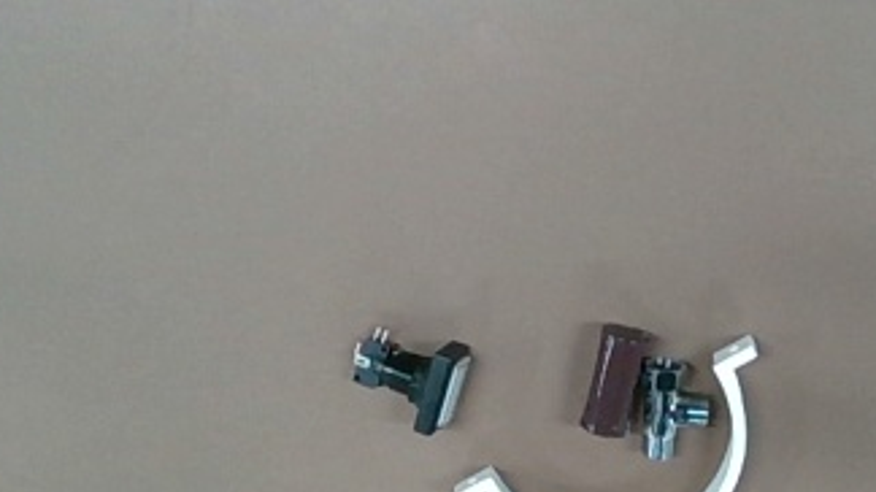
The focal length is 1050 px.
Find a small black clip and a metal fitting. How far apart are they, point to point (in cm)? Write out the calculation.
Small black clip: at (417, 377), depth ≈ 61.1 cm
Metal fitting: at (666, 404), depth ≈ 60.9 cm
Gap in the image plane ≈ 14.5 cm
Depth gap = 61.1 - 60.9 = 0.2 cm
Straight-line distance = √(gap in the image plane² + depth gap²) = √(14.5² + 0.2²) = 14.5 cm
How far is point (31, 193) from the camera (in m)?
0.618
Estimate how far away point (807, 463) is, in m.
0.631
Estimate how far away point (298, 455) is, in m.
0.645
